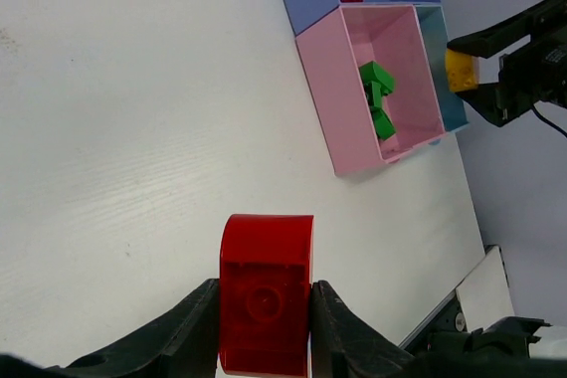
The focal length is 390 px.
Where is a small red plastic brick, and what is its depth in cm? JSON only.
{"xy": [266, 249], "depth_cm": 13.2}
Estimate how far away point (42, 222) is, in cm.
27.7
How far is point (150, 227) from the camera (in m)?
0.326
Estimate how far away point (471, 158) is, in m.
0.713
